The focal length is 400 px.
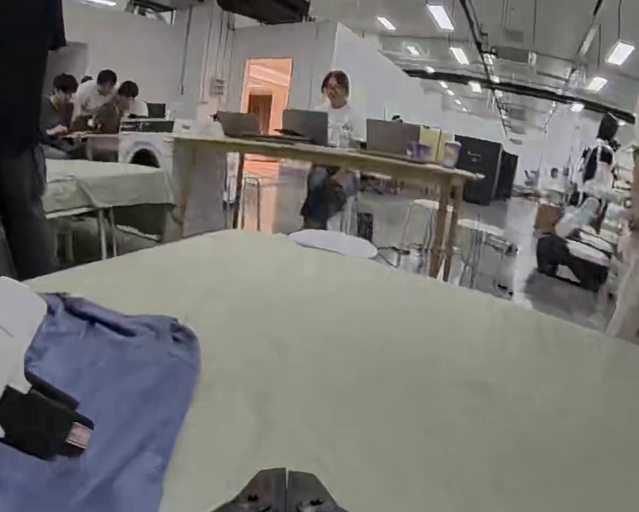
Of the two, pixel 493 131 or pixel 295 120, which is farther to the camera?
pixel 493 131

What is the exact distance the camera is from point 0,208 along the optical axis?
3.360 feet

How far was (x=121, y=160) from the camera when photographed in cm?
259.5

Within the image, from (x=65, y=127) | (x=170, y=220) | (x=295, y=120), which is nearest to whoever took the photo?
(x=170, y=220)

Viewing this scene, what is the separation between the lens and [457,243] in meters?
2.312

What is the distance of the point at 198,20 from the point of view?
6658mm

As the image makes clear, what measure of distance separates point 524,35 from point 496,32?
559mm

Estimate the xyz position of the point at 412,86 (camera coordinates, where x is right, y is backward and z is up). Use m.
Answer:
(2.074, -8.285, 3.753)

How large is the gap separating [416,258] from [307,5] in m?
5.858

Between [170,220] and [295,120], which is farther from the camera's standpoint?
[295,120]

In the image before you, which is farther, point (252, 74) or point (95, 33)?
point (252, 74)

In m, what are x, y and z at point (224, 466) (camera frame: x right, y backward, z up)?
(-0.088, -0.332, -0.196)

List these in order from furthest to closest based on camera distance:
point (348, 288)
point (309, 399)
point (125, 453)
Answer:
1. point (348, 288)
2. point (309, 399)
3. point (125, 453)

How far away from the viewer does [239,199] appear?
3.023 metres

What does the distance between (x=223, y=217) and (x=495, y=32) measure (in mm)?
7223

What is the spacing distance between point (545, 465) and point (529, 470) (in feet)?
0.095

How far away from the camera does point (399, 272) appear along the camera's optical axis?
1021mm

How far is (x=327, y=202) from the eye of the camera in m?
2.634

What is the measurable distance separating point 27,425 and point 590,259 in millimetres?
3756

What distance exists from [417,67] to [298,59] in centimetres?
287.4

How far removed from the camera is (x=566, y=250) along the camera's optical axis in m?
3.089

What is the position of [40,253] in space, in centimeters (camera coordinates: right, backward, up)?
(-95.2, -115.2, 3.0)

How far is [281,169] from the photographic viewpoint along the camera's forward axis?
266.38 inches
